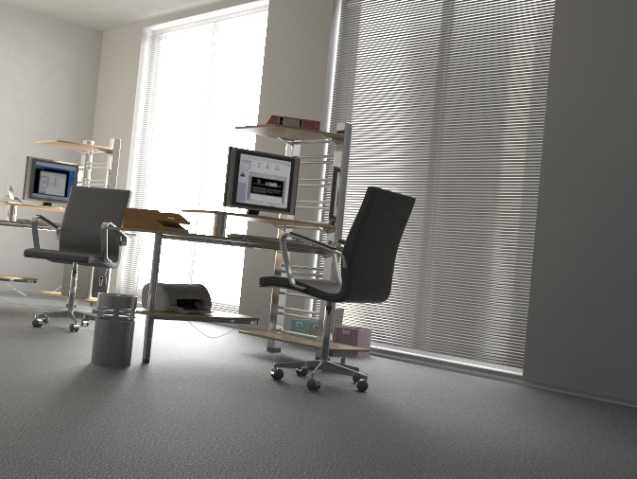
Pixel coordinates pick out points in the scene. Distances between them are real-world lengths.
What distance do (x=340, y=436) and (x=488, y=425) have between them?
88 cm

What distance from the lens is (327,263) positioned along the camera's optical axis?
5446 mm

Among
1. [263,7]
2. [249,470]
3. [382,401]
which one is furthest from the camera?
[263,7]

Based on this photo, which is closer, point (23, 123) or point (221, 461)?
point (221, 461)

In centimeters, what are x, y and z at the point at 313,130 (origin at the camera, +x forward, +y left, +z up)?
(530, 3, 69)

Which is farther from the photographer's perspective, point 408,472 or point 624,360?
point 624,360

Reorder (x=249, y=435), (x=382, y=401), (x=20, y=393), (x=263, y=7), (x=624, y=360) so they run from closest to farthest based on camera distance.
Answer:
(x=249, y=435) < (x=20, y=393) < (x=382, y=401) < (x=624, y=360) < (x=263, y=7)

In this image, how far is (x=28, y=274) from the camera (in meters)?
8.86

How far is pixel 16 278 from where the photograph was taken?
678 cm

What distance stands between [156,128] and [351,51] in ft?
9.38

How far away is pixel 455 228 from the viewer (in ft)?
19.4

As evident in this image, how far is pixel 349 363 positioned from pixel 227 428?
252cm

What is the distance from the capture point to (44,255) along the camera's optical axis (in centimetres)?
574

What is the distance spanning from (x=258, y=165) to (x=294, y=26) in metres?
2.27

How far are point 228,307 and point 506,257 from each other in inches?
112

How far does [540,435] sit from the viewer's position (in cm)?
362

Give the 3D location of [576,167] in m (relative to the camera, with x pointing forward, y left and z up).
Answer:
(5.23, -1.59, 0.45)

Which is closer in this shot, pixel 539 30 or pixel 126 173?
pixel 539 30

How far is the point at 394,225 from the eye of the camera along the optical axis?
448 centimetres

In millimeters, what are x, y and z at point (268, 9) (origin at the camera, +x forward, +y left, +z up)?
(7390, 440, 2029)

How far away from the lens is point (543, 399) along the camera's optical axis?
188 inches

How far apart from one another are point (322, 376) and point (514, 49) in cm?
259

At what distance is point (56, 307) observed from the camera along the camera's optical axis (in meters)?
7.61
